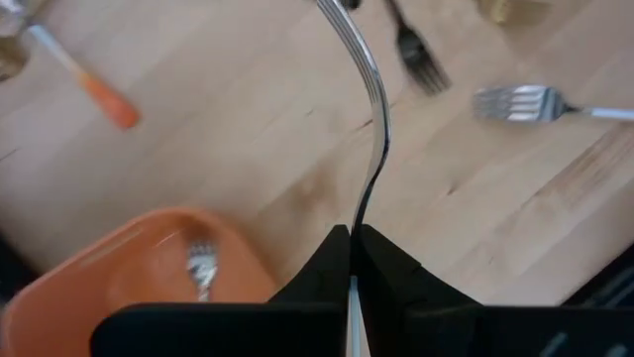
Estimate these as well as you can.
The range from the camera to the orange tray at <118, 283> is 25.2 centimetres.
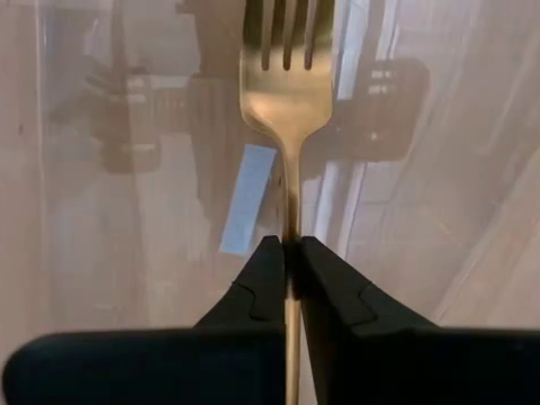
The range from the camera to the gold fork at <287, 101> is 9.4 centimetres.
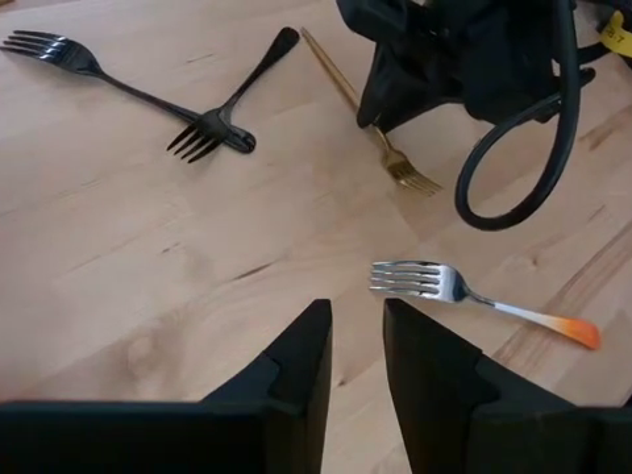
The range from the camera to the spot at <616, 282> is 37.3 centimetres.
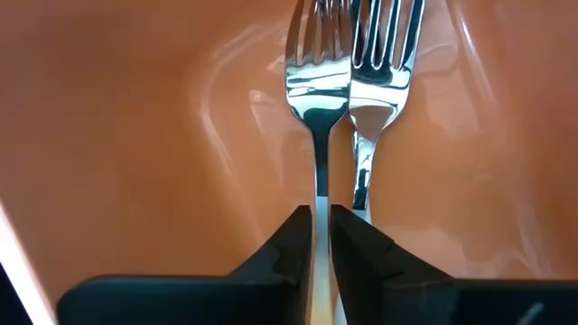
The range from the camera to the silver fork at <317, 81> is 11.1 centimetres.
